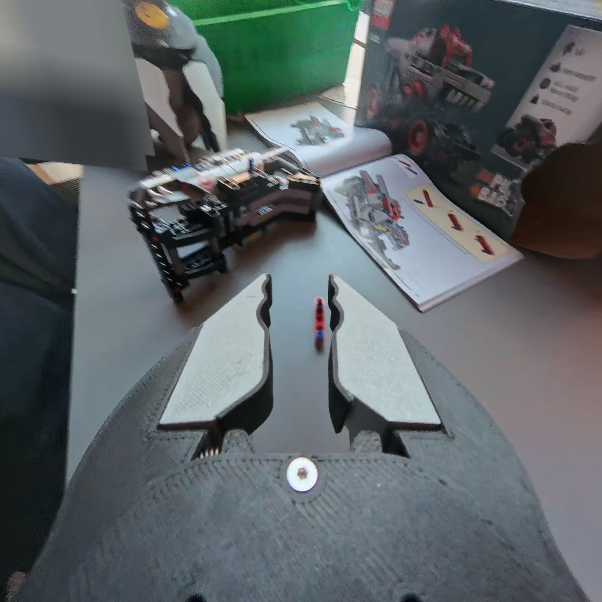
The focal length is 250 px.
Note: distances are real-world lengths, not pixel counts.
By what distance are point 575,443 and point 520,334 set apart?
73 millimetres

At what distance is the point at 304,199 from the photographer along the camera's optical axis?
0.803 feet

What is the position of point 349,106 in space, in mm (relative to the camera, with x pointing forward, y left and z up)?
(410, -79, 316)

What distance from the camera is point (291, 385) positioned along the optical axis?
17.5 cm

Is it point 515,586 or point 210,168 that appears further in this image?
point 210,168

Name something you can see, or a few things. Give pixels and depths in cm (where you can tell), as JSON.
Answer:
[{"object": "model", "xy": [221, 215]}, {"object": "red beam", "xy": [319, 320], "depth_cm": 19.6}, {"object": "green bin", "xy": [277, 49], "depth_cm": 36.2}]

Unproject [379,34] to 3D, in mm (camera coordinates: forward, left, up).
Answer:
(272, -85, 287)

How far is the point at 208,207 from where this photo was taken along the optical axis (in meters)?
0.178

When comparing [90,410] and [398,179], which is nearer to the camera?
[90,410]

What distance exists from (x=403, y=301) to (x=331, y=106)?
0.377 m

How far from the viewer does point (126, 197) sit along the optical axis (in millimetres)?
289

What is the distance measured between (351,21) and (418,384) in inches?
21.70

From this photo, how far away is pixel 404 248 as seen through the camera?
241 millimetres

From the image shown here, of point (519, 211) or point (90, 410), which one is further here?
point (519, 211)

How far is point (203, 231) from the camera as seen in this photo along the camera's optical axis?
17.6 cm

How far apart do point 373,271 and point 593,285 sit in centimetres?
18.7

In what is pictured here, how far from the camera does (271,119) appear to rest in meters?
0.378

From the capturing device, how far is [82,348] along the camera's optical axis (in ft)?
0.624
